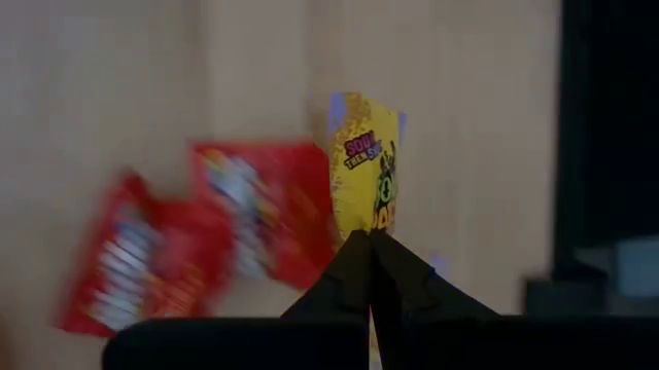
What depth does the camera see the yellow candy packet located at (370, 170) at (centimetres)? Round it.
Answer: 11 cm.
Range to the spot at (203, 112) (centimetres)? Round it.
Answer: 16 cm.
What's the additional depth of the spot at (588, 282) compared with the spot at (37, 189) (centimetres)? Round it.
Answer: 5 cm.
